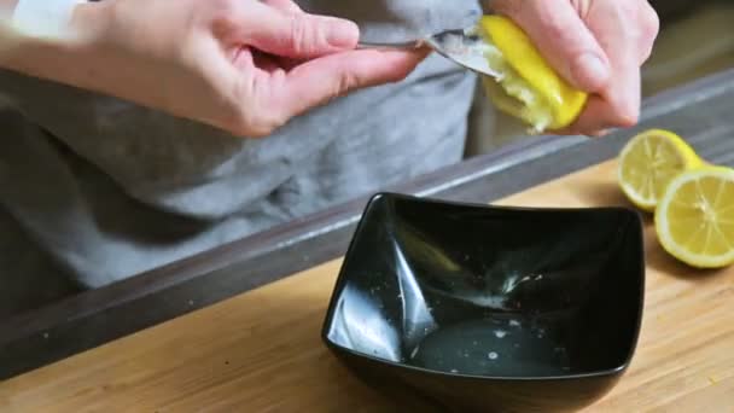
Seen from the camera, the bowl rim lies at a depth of 66.3 cm.
